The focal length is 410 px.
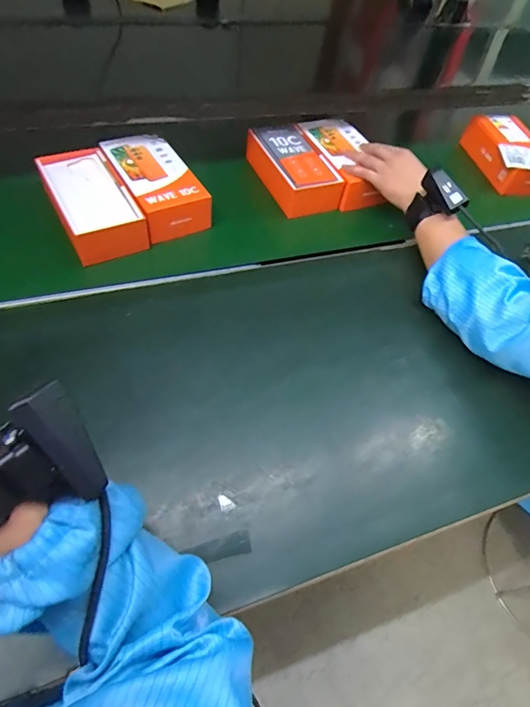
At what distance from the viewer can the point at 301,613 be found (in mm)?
1044

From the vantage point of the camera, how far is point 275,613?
103.9 cm

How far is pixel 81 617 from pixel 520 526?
48.71 inches

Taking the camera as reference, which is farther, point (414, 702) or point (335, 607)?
point (335, 607)

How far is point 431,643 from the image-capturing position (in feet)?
3.215

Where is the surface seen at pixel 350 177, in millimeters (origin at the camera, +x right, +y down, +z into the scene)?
(138, -283, 668)

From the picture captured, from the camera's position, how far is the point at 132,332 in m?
0.505

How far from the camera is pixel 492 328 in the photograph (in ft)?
1.661

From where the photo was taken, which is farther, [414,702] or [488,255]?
[414,702]

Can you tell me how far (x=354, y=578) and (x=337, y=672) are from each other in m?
0.214

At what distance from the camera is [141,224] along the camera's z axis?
55.1 cm

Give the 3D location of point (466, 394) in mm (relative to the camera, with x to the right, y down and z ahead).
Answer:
(278, 56, 572)

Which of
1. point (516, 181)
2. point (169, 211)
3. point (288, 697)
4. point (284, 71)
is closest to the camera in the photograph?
point (169, 211)

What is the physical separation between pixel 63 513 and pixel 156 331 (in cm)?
29.2

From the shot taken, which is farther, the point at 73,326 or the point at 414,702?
the point at 414,702

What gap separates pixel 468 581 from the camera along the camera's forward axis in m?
1.069

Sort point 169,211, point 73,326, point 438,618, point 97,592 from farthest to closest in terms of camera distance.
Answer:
point 438,618 → point 169,211 → point 73,326 → point 97,592

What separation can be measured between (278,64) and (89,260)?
3.310 ft

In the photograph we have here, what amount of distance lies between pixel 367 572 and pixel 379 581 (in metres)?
0.037

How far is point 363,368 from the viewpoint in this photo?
0.545 meters

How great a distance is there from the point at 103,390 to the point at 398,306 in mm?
426

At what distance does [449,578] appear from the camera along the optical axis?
1.074 metres

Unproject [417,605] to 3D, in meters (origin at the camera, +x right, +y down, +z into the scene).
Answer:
(0.386, 0.637, 1.048)
